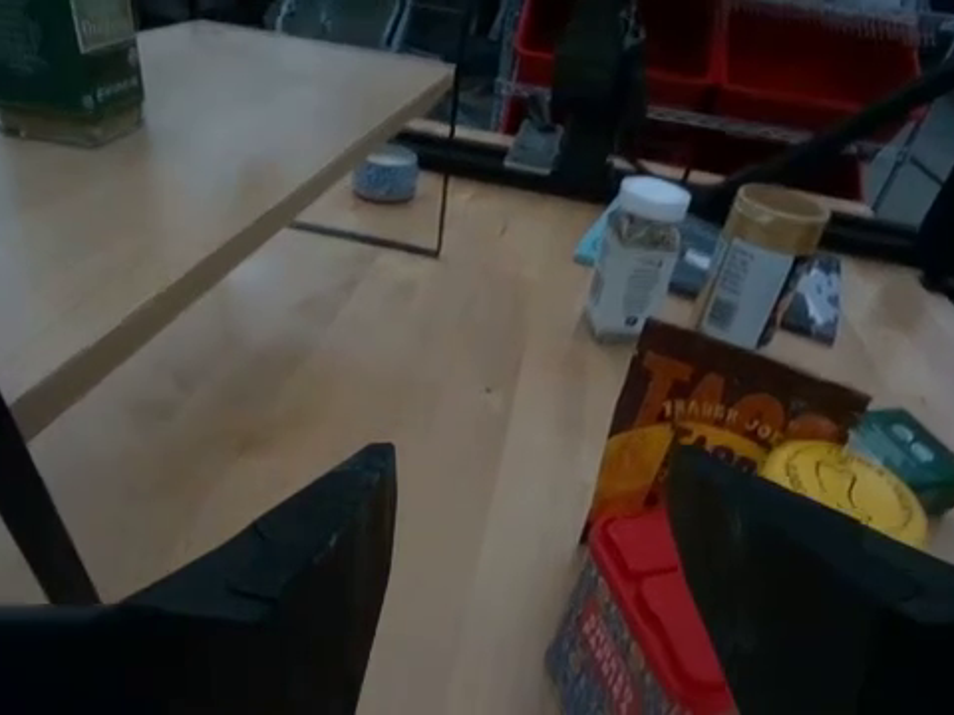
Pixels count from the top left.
Turning the photo upside down by spinning it 180 degrees, on which side would the brown packet seen at (716, 398) appear, left or right?
Answer:
left
Suppose the robot wants the brown packet seen at (716, 398) dead centre in its view. Should it rotate the camera right or left?
Answer:
right
